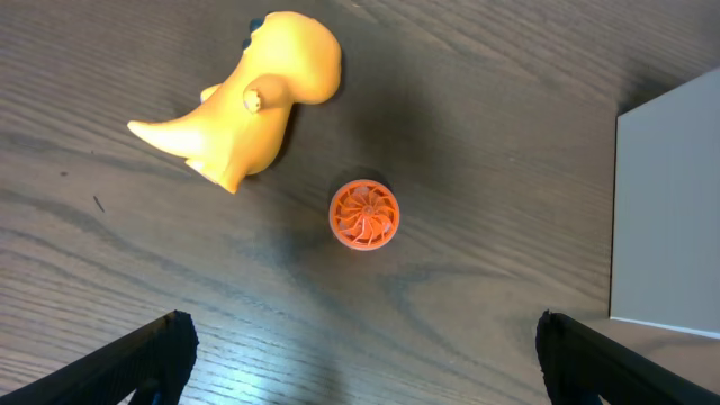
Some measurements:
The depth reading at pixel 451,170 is 0.307 meters.
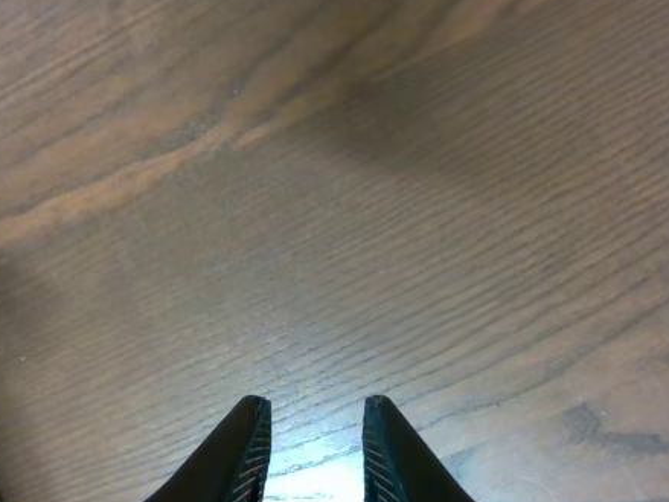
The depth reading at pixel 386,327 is 0.241 meters.
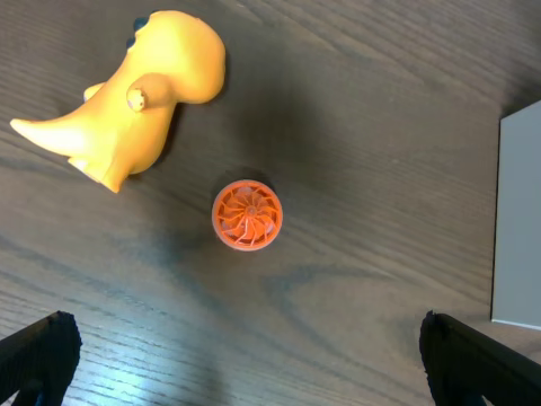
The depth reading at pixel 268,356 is 0.274 meters.
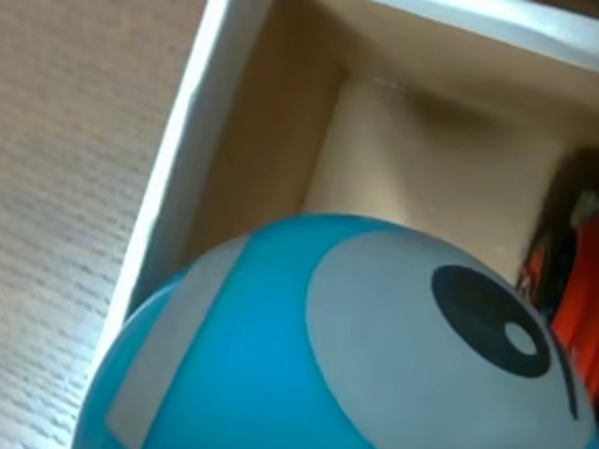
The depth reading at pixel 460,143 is 0.165 meters.
